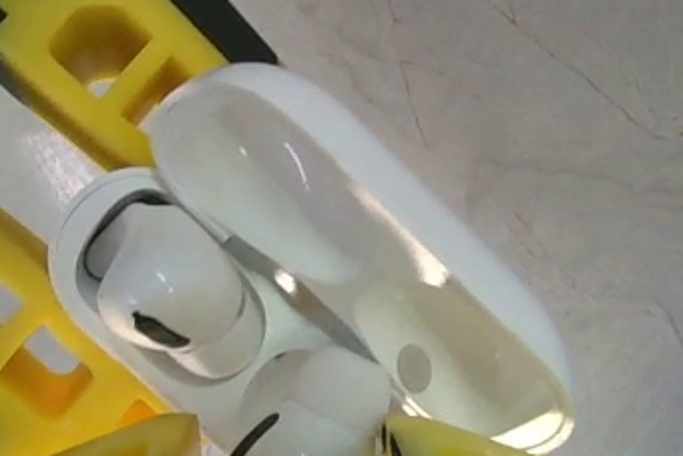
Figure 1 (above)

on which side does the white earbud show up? Left.
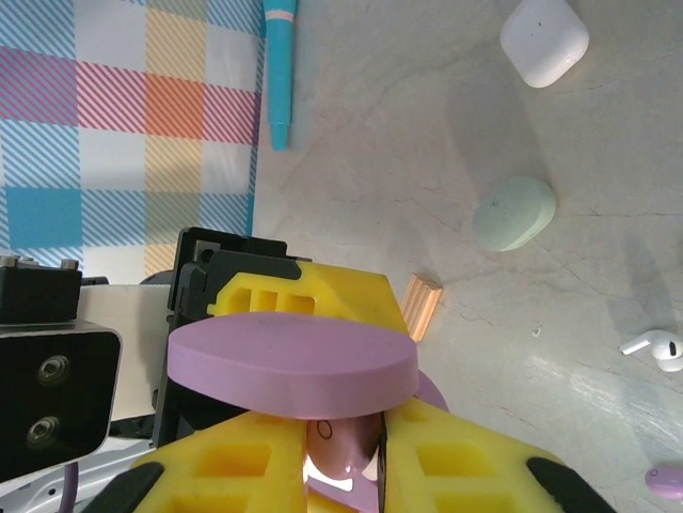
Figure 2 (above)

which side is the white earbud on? Right.
